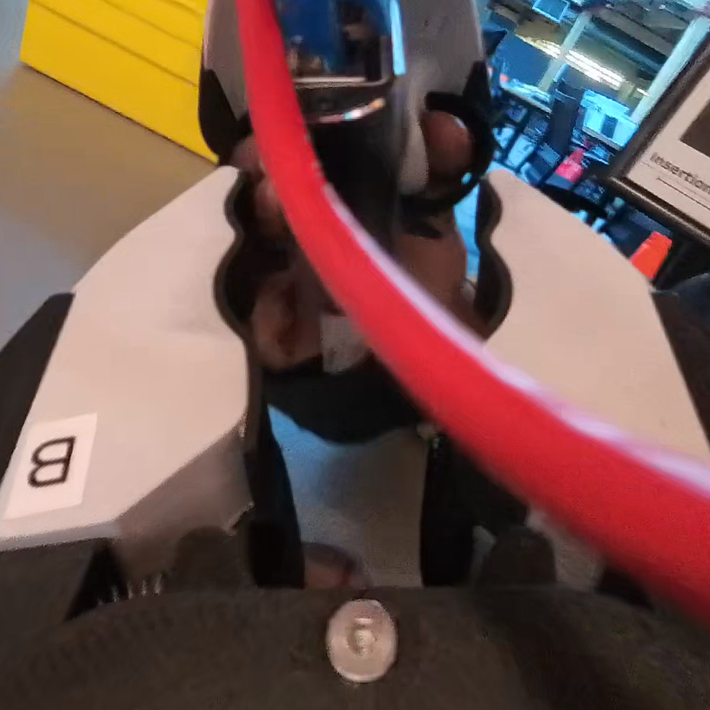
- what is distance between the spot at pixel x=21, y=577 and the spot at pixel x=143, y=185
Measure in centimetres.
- 35.4 cm.
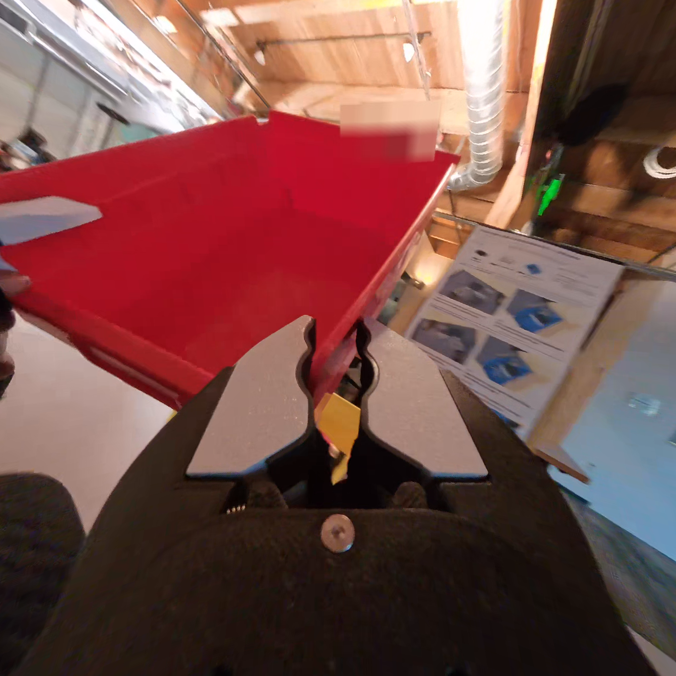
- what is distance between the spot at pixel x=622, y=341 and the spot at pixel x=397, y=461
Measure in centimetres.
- 515.7 cm.
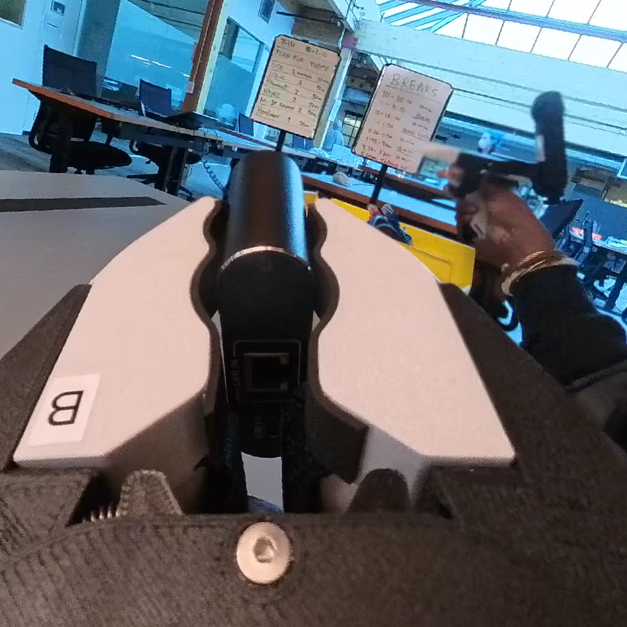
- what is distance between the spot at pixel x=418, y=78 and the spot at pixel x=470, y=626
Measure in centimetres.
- 168.9 cm.
